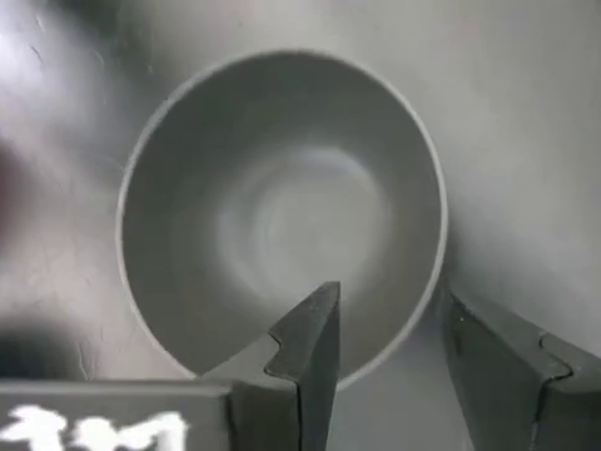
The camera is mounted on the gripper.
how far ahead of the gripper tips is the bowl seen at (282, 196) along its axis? 13.1 cm
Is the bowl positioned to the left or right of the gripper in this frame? Left
